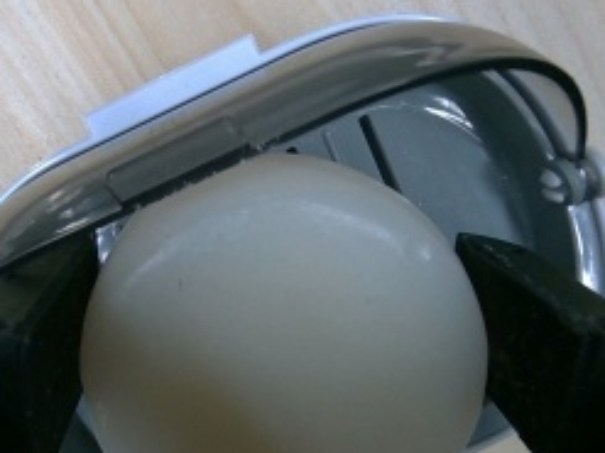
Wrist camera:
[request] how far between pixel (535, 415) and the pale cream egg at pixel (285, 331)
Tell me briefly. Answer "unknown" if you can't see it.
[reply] About 38 millimetres.
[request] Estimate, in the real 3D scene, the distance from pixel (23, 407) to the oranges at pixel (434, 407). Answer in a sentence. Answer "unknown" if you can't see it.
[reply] unknown
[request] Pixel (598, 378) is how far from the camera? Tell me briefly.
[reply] Estimated at 73 millimetres.
